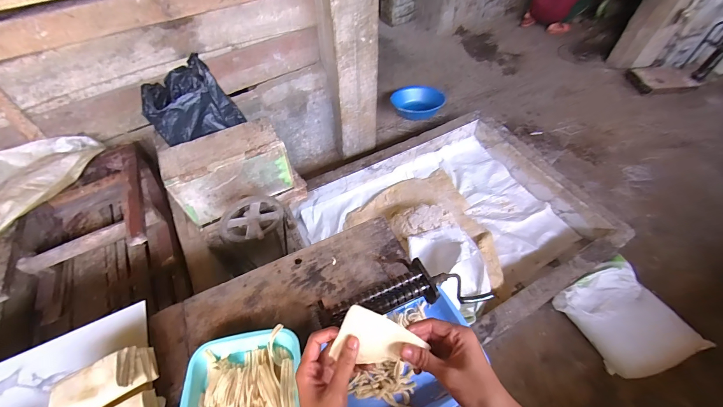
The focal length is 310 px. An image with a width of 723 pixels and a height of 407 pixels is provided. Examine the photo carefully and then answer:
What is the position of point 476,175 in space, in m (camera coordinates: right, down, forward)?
(0.758, -0.186, 2.057)

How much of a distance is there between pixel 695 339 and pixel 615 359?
0.391 metres

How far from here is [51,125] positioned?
1302mm

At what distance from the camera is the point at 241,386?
609 mm

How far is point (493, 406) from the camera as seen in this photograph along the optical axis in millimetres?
335

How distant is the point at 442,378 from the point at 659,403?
5.235 feet

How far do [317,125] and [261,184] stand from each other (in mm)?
1017

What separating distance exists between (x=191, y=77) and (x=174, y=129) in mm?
183

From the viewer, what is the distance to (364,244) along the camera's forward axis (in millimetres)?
802

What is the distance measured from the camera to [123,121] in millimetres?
1465

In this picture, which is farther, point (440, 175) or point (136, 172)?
point (440, 175)

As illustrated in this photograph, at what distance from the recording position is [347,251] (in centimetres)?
79.1

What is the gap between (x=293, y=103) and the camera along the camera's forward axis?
1.787 m

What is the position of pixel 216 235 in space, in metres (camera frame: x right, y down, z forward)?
(-0.499, 0.111, 1.077)

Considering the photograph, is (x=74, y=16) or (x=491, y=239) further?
(x=491, y=239)

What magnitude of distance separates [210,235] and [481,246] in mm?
1279

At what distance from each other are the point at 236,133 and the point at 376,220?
524 millimetres

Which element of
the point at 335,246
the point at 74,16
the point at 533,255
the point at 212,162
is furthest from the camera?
the point at 533,255

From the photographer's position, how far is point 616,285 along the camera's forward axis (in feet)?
4.900

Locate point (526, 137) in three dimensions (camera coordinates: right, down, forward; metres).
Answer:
(1.070, -0.428, 2.026)

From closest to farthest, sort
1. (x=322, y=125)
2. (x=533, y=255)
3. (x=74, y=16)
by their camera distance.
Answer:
(x=74, y=16)
(x=533, y=255)
(x=322, y=125)

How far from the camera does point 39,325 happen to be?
3.514 feet

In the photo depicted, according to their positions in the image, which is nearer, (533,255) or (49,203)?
(49,203)
